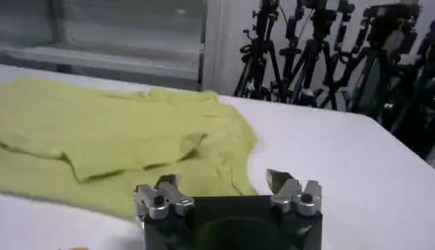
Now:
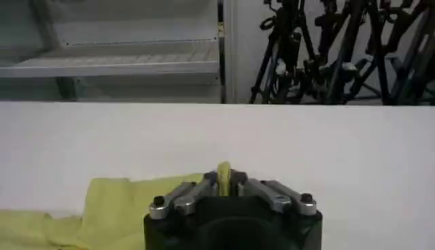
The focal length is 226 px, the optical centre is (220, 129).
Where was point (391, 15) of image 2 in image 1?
[343, 57]
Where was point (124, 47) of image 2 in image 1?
[123, 50]
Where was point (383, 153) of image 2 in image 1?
[271, 123]
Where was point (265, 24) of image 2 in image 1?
[244, 49]
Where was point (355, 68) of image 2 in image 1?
[312, 94]
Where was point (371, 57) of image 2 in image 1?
[327, 88]
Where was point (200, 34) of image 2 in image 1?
[190, 49]
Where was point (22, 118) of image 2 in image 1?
[44, 80]
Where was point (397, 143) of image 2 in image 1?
[282, 120]
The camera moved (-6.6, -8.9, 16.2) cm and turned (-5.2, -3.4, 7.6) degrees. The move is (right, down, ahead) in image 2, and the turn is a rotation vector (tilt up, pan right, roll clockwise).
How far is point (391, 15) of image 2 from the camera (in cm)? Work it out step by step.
Same point in image 1: (343, 57)
Lens distortion: small
With the camera's turn undone = (343, 57) rotated by (5.2, 3.4, -7.6) degrees = (353, 13)
Shift in x = 353 - 391 = -38 px
Pixels from centre = 353 - 220 = 133 px
Depth = (focal length × move right - pixels from centre × move ahead) / shift = (226 × (-6.6) - 133 × 16.2) / (-38) = (-1491.6 - 2154.6) / (-38) = -3646.2 / (-38) = 96.0 cm
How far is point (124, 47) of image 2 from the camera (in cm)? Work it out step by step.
Same point in image 1: (123, 50)
Lens distortion: small
With the camera's turn undone = (123, 50) rotated by (5.2, 3.4, -7.6) degrees = (125, 42)
Shift in y = 42 - 47 = -5 px, too small to triangulate
Estimated depth ≈ 108.1 cm
